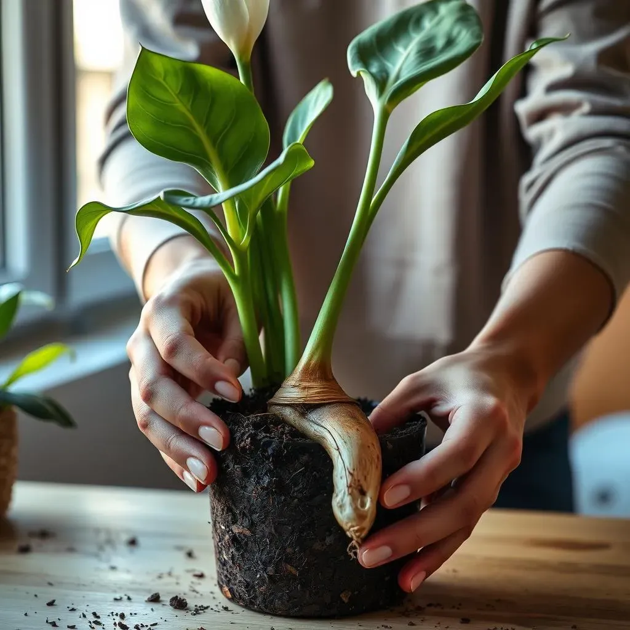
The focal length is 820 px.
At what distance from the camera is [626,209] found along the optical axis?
757 mm

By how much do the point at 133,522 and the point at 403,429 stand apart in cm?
36

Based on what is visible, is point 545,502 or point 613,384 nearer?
point 545,502

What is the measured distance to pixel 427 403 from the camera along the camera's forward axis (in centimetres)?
58

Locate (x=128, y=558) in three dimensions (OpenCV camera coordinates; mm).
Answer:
(-162, 212, 712)

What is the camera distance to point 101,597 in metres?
0.62

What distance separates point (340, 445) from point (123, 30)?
1.91 feet

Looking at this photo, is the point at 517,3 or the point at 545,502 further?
the point at 545,502

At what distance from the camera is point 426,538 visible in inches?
20.7

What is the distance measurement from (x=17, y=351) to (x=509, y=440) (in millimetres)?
971

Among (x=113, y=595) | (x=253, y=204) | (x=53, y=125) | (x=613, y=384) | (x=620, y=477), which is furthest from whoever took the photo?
(x=613, y=384)

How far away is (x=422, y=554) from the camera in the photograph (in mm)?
556

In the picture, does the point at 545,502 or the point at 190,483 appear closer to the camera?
the point at 190,483

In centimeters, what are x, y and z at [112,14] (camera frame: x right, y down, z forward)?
(-41, -61, 167)

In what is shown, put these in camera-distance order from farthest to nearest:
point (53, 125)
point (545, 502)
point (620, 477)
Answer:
point (620, 477) → point (53, 125) → point (545, 502)

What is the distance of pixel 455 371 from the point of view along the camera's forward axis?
0.58 metres

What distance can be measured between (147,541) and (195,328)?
9.0 inches

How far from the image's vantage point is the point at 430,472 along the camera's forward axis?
0.51m

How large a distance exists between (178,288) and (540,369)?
0.30 metres

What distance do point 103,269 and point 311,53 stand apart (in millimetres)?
816

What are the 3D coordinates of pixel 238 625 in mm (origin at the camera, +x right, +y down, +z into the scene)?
(-53, 213, 560)

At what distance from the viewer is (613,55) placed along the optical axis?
2.85ft

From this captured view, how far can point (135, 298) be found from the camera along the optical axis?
5.74 ft
